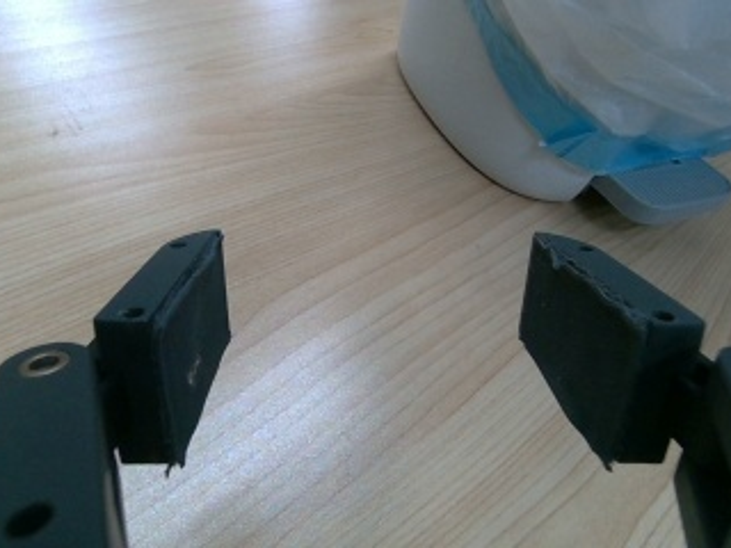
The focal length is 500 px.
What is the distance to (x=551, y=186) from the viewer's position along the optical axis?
0.257 m

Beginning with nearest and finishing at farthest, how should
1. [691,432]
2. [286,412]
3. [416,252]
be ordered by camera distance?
[691,432], [286,412], [416,252]

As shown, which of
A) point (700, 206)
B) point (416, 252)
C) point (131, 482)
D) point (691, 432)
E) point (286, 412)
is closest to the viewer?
point (691, 432)

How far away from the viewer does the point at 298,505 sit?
154 mm

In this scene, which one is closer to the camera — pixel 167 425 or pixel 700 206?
pixel 167 425

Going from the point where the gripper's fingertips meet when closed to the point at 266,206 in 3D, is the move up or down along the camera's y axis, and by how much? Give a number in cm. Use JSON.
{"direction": "up", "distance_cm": 3.3}

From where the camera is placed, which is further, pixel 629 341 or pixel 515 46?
pixel 515 46

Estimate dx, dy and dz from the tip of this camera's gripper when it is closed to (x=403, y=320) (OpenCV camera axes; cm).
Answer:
(1.0, 1.7, 9.2)

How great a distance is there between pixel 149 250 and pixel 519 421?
16.0 cm

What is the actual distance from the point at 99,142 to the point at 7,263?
3.00 inches

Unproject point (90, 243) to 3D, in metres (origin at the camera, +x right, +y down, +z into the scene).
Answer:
(-0.111, -0.012, 0.195)

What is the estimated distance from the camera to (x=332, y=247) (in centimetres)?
22.0

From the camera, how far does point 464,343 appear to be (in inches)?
8.03

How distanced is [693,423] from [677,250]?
23.2cm

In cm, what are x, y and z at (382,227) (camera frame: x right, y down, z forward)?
(0.8, -2.2, 23.5)

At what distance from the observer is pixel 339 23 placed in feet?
1.144

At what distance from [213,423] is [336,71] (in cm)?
23.1

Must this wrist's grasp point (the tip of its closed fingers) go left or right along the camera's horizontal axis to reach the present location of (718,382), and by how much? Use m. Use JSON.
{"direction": "right", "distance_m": 0.043}

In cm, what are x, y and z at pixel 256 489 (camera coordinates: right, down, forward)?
(-3.4, 6.8, 15.4)

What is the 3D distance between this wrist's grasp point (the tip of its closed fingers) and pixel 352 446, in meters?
0.081

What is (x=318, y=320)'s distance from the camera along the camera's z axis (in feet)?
0.642

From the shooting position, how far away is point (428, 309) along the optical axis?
210 millimetres

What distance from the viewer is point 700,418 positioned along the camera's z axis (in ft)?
0.235

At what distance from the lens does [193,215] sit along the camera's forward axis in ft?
0.702

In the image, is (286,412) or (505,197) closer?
(286,412)

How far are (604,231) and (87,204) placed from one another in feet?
0.825

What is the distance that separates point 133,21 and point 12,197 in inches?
6.24
